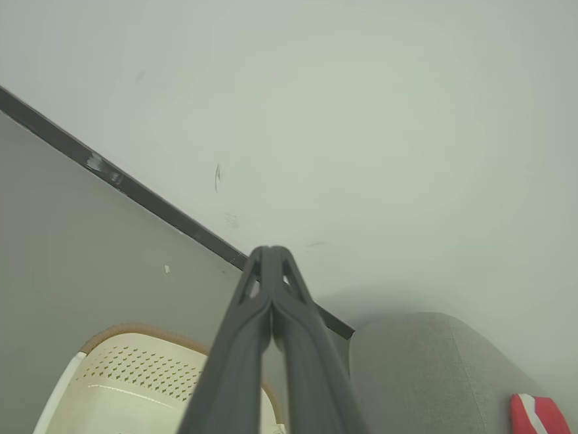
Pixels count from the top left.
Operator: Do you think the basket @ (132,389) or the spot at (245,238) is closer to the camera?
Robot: the basket @ (132,389)
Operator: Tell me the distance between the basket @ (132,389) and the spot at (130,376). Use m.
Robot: roughly 0.03 metres
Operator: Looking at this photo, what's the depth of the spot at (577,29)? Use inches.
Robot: roughly 15 inches
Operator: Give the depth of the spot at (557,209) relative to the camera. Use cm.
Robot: roughly 57 centimetres
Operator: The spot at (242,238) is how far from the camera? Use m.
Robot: roughly 0.69 metres
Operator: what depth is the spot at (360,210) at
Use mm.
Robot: roughly 612 millimetres
